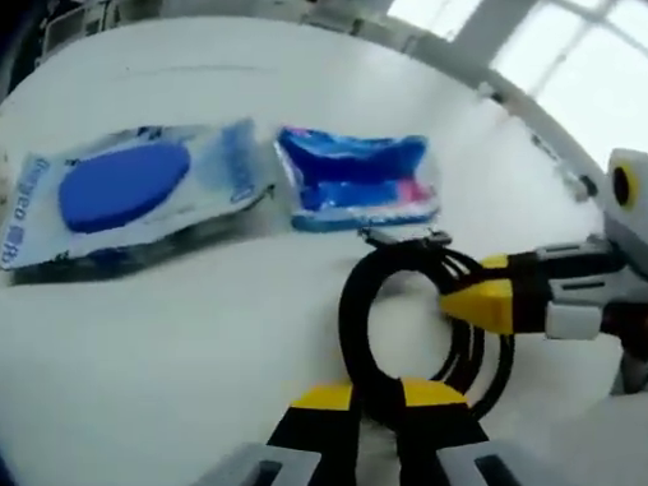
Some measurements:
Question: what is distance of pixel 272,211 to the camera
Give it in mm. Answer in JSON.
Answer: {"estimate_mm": 174}

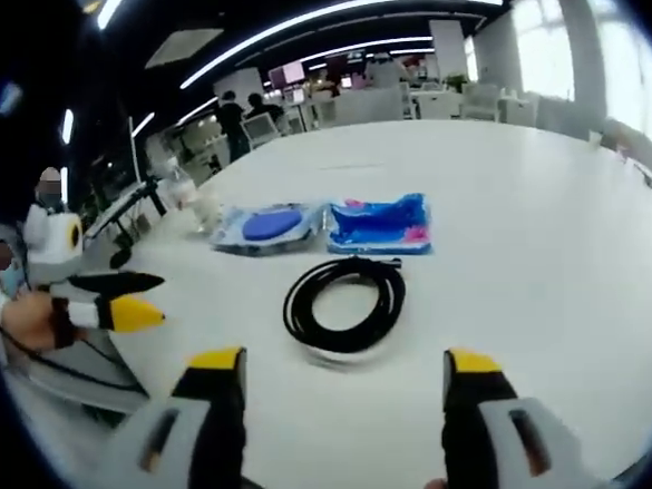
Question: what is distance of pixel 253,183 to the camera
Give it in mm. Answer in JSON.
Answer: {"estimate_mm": 632}

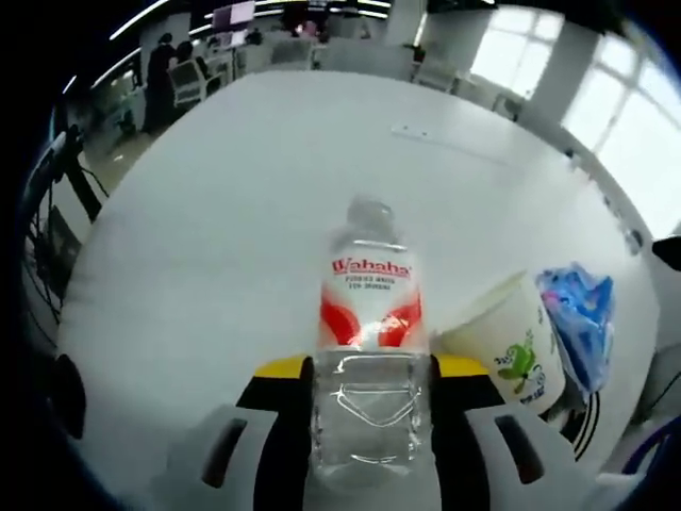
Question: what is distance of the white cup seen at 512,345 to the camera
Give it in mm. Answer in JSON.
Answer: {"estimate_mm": 90}

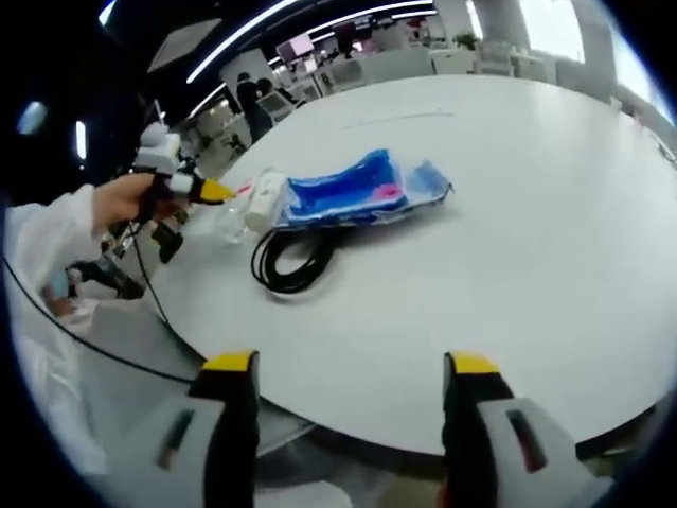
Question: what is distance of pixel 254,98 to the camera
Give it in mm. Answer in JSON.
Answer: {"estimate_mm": 2596}

